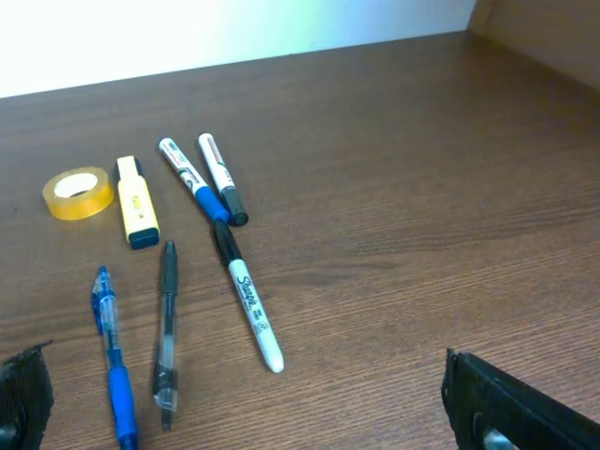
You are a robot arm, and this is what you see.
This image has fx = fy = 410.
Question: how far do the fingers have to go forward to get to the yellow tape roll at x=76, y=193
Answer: 26.7 centimeters

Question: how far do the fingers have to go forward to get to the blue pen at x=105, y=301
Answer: 15.6 centimeters

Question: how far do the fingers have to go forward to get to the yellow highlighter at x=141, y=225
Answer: 22.0 centimeters

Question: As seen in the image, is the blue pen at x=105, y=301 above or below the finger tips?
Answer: above

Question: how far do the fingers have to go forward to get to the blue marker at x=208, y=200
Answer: 24.7 centimeters

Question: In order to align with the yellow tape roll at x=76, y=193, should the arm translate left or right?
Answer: left

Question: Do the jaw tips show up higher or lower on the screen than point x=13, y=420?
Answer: higher

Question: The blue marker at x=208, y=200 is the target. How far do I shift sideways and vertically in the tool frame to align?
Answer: 3.7 centimeters to the left; 5.3 centimeters down

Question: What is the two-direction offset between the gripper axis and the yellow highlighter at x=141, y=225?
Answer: 8.7 centimeters to the left; 6.4 centimeters down

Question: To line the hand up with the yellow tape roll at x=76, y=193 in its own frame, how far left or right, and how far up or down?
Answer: 15.6 centimeters to the left; 5.4 centimeters down

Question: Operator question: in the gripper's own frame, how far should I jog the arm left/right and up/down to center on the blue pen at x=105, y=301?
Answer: 9.9 centimeters to the left; 9.2 centimeters down

